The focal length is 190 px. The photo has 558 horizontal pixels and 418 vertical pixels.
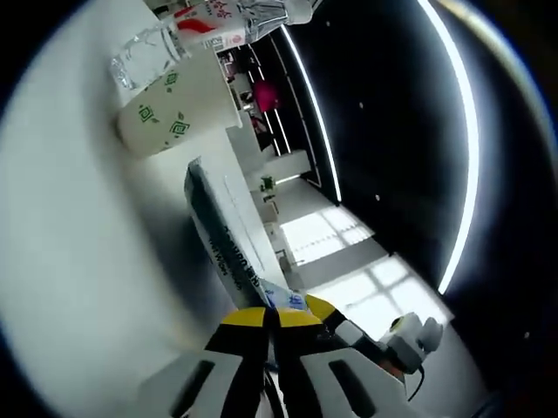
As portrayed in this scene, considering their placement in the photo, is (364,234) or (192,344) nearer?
(192,344)

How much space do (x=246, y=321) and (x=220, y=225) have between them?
0.189 ft

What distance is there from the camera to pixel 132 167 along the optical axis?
0.101 metres

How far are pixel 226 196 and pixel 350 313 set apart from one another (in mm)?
2494

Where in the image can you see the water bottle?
(197, 26)

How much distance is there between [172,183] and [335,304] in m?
2.728

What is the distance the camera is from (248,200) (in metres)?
0.788

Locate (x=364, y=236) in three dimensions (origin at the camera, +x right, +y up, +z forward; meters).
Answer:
(1.784, -0.346, 3.425)

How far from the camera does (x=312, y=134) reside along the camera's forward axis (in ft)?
15.162

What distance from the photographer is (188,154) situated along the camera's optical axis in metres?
0.229

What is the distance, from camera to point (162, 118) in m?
0.088

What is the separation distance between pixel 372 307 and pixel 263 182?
2.988m

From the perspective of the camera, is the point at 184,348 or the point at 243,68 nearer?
the point at 184,348

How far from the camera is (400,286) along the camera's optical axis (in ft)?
7.106

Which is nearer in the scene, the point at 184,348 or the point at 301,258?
the point at 184,348

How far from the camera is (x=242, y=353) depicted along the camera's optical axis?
2.37 inches

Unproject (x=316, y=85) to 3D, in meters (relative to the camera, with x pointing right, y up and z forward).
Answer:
(0.846, 2.861, 3.129)

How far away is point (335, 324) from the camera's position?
0.597 ft
